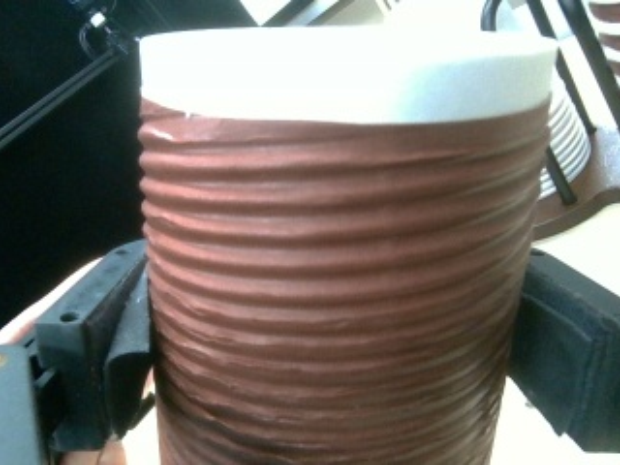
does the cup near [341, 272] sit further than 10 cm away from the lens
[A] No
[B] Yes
A

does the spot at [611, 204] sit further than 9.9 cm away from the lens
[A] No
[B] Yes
B

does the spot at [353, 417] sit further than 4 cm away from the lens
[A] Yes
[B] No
A

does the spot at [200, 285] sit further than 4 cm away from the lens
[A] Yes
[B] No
A

